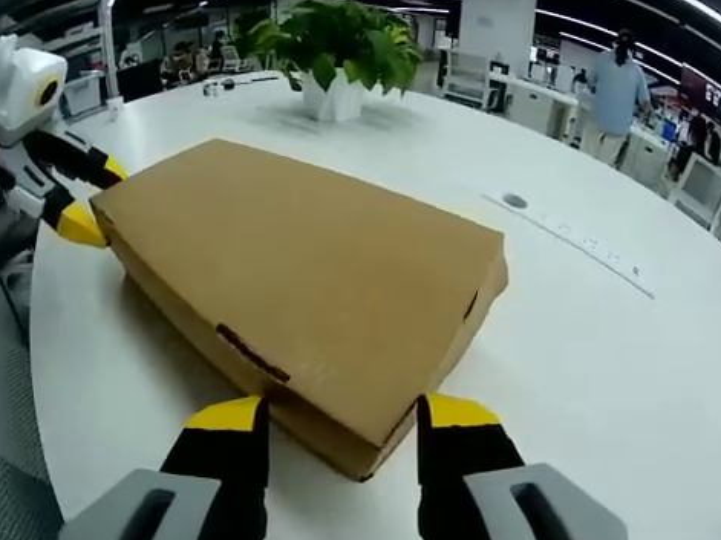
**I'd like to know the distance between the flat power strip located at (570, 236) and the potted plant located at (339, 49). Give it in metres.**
Straight-line distance, the flat power strip located at (570, 236) to the potted plant located at (339, 49): 0.526 metres.

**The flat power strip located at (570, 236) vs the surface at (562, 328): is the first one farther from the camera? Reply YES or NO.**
YES

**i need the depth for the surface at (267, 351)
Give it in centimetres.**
The camera is separated from the surface at (267, 351) by 11.3 centimetres.

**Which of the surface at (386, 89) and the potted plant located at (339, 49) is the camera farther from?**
Between the surface at (386, 89) and the potted plant located at (339, 49), the greater distance from the camera belongs to the surface at (386, 89).

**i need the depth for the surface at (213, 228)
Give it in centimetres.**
The z-distance from the camera to the surface at (213, 228) is 17.0 centimetres.

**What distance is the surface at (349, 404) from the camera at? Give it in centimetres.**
The camera sees the surface at (349, 404) at a depth of 9.9 centimetres.

